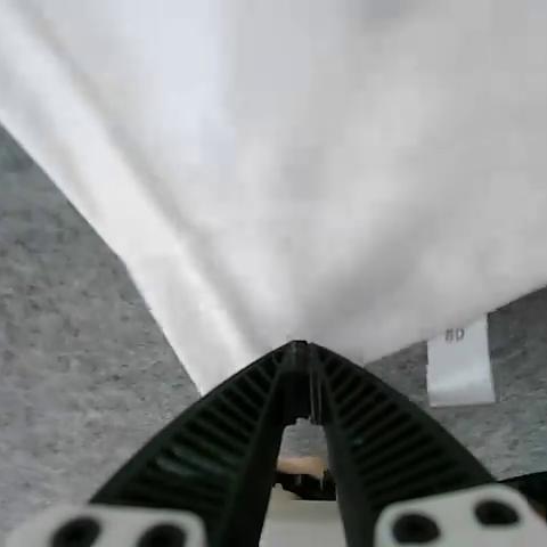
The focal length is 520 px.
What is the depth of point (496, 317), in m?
0.15
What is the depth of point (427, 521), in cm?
7.5
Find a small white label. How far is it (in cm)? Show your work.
Location: (459, 365)
Edge pixels: (428, 365), (489, 359)
Span in pixels = √((489 − 428)² + (365 − 359)²) = 61 px
Actual span ≈ 2.0 cm
Distance from the camera = focal length × actual span / span in pixels = 520 × 2.0 / 61 = 17.0 cm
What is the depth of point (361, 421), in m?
0.10
